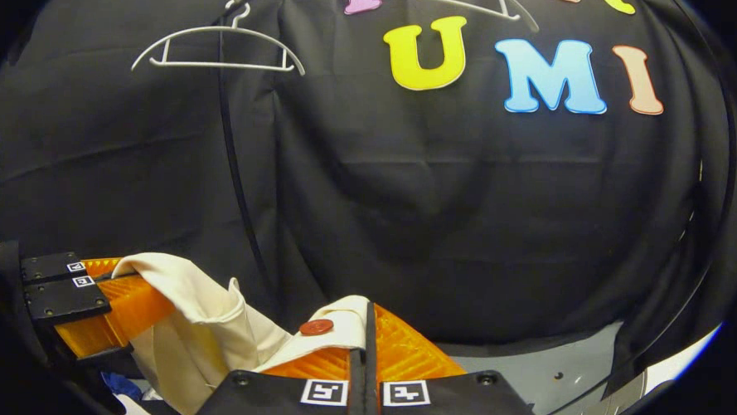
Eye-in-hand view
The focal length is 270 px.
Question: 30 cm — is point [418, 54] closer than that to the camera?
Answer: no

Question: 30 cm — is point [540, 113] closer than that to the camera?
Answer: no

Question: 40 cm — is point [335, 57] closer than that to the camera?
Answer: no

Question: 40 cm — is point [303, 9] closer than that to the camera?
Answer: no

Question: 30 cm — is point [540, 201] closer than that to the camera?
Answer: no

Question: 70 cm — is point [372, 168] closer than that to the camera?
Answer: no

